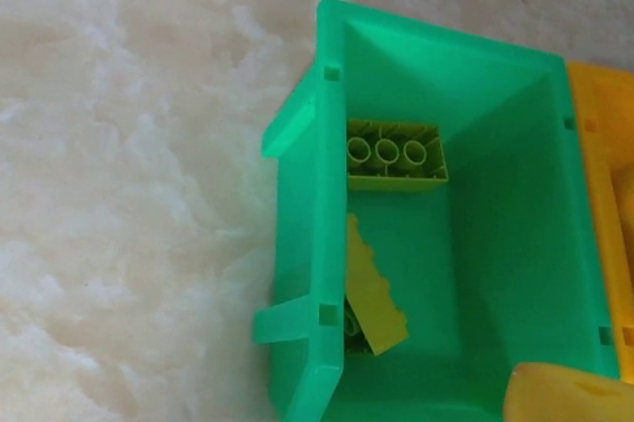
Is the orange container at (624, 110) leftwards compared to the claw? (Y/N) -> N
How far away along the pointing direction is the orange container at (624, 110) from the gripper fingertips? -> The orange container at (624, 110) is 18.0 cm ahead.
